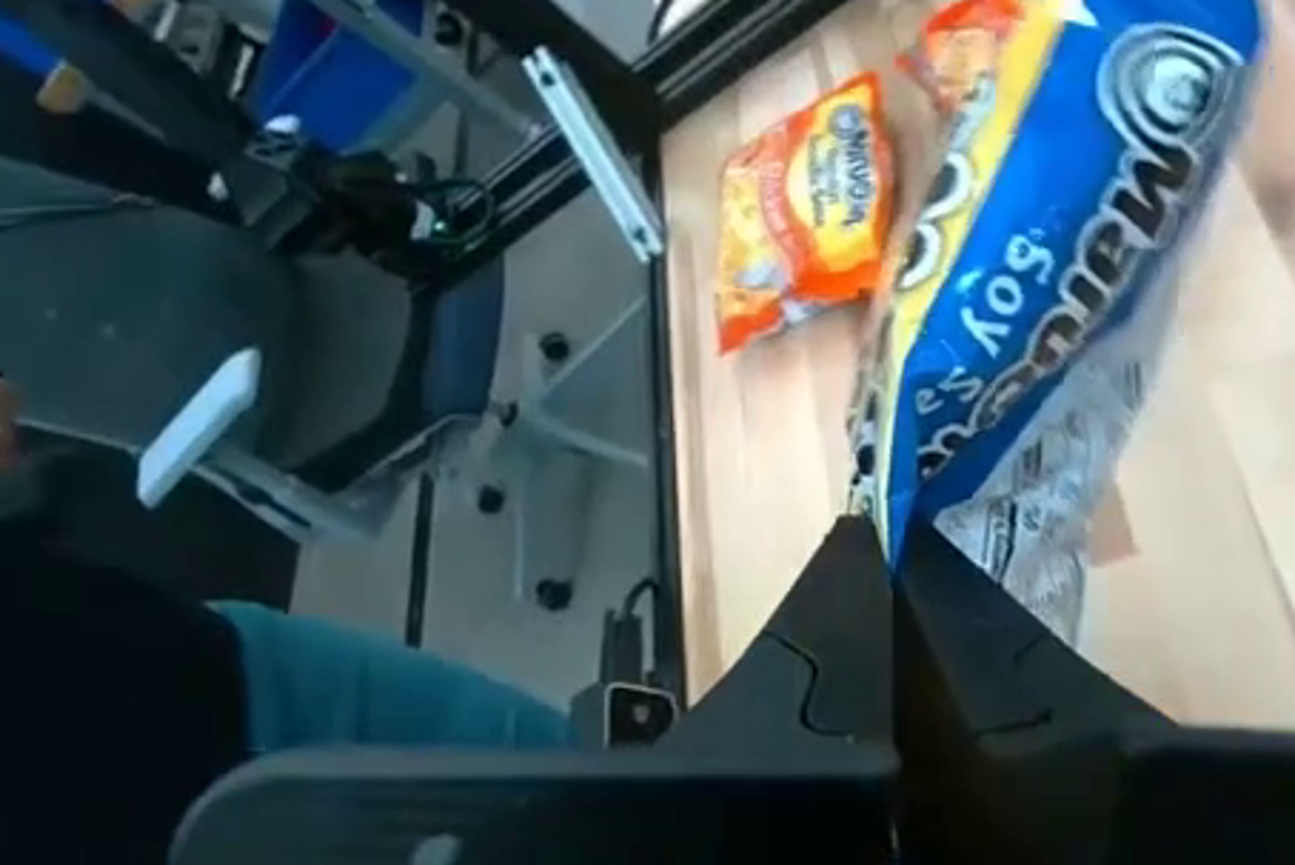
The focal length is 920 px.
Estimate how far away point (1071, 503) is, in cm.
12.4
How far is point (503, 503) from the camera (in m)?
2.14
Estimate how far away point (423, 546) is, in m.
2.28
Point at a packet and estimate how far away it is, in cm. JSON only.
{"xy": [1025, 301], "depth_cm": 10.2}
